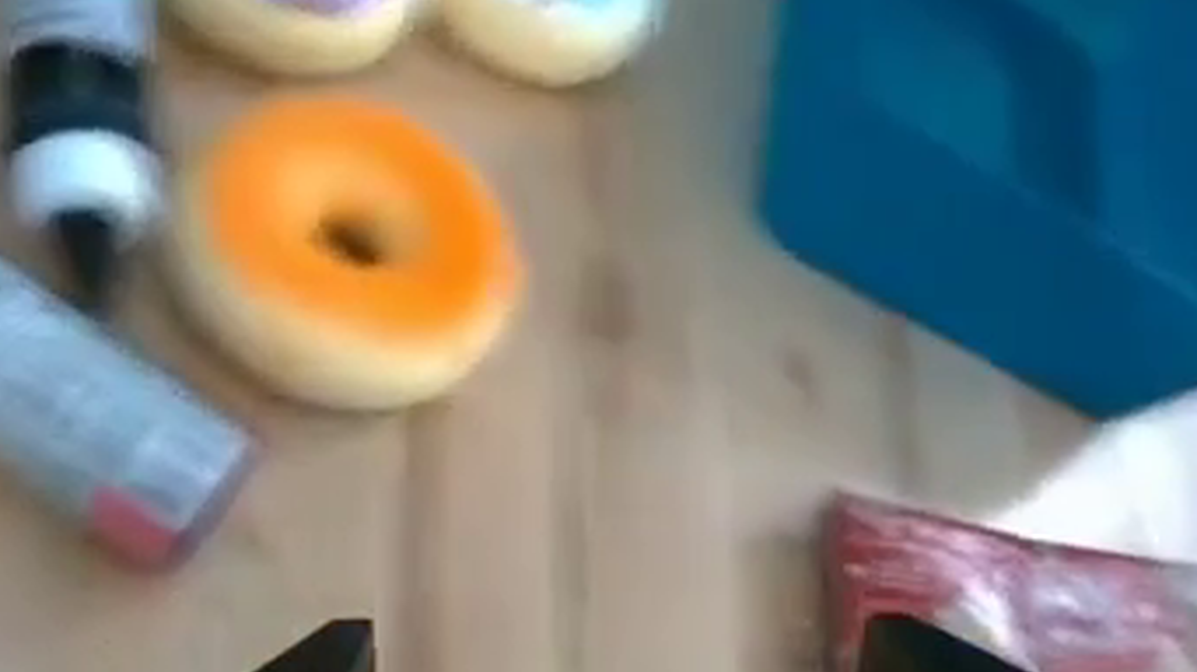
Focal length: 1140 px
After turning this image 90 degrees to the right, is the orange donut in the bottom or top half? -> top
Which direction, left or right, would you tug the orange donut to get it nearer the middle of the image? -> right
